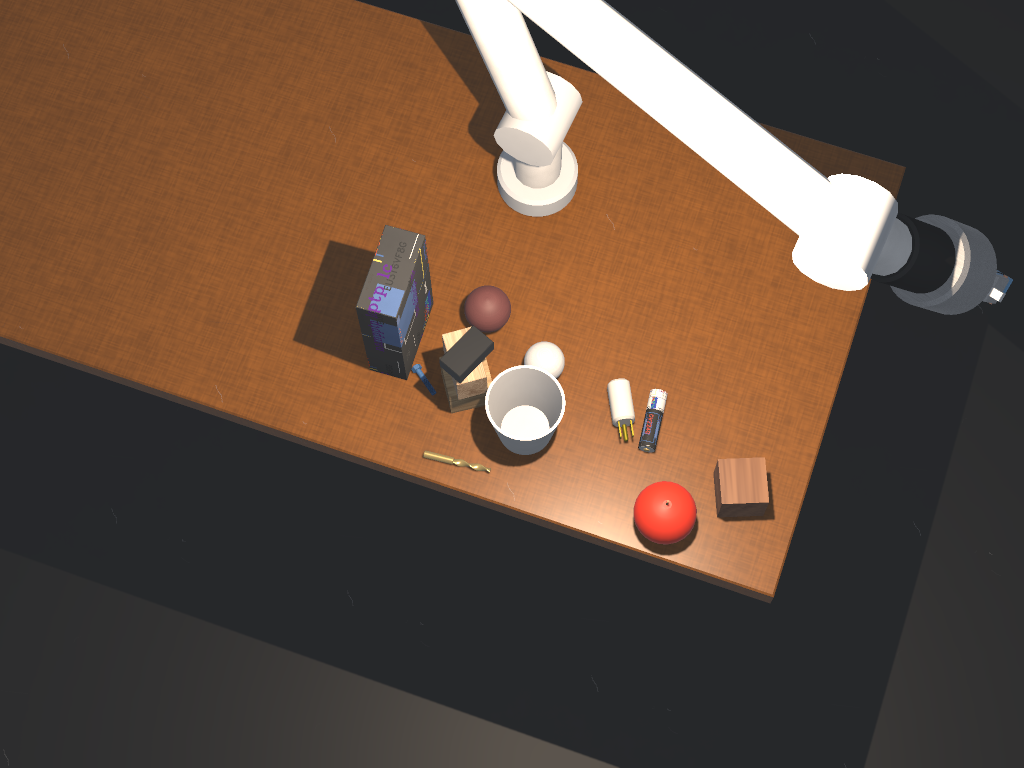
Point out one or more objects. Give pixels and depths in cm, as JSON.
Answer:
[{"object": "plug", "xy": [621, 405], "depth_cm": 181.8}]

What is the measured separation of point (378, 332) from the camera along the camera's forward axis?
1.75 m

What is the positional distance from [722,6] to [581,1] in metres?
1.48

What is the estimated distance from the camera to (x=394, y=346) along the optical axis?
5.827 feet

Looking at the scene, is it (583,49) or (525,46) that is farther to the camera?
(525,46)

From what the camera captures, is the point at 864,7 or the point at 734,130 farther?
the point at 864,7

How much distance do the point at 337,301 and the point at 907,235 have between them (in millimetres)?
654

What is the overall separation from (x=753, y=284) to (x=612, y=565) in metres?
0.79

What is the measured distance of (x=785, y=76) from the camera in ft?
9.43

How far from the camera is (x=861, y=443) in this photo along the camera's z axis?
8.698ft

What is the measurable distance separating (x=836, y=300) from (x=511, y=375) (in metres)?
0.37

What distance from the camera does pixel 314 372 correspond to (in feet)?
6.12

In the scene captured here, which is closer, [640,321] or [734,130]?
[734,130]

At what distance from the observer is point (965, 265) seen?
1.56 m

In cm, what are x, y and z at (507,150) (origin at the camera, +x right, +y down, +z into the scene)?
(-0.5, -24.2, 182.1)

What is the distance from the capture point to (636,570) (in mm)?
2584

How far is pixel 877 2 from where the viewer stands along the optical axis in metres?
2.92

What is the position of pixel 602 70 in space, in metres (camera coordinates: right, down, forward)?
(0.077, -0.268, 1.504)
